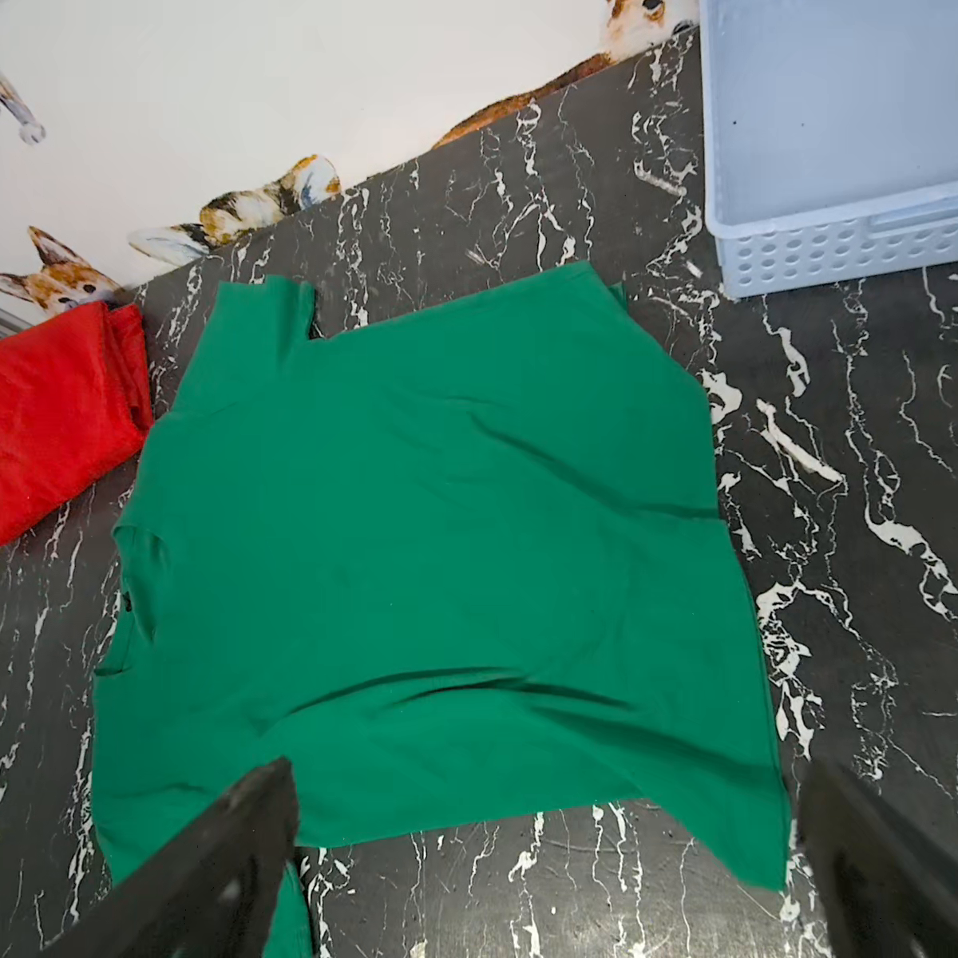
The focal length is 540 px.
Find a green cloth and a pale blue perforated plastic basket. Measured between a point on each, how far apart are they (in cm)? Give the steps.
Green cloth: pixel (441, 600), depth: about 42.1 cm
Pale blue perforated plastic basket: pixel (920, 131), depth: about 39.2 cm
Difference across the image: about 48.3 cm
Depth difference = 42.1 - 39.2 = 2.9 cm
Straight-line distance = sqrt(difference across the image^2 + depth difference^2) = sqrt(48.3^2 + 2.9^2) = 48.4 cm
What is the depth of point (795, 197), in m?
0.41
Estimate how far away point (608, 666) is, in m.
0.36
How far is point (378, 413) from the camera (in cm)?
49.9
